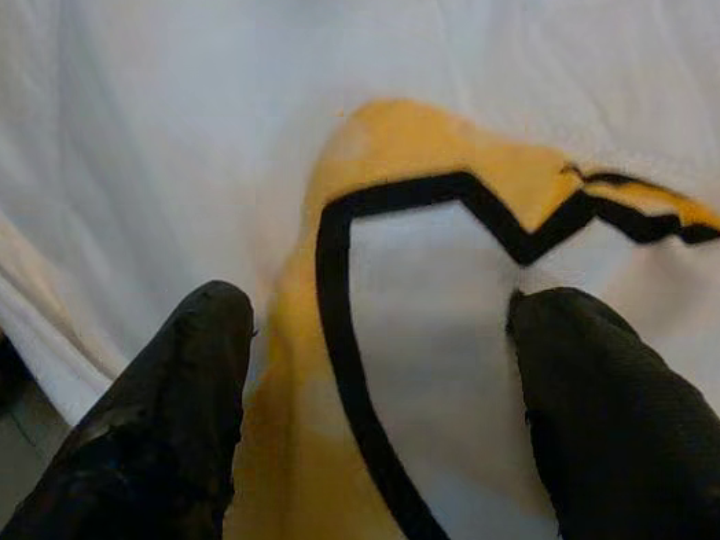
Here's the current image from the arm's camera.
[INFO] measured depth of pixel (586, 282): 11.4 cm
[INFO] measured depth of the cloth @ (385, 313): 10.2 cm
[INFO] measured depth of pixel (353, 315): 10.1 cm
[INFO] measured depth of pixel (531, 529): 9.7 cm
[INFO] measured depth of pixel (651, 195): 11.7 cm
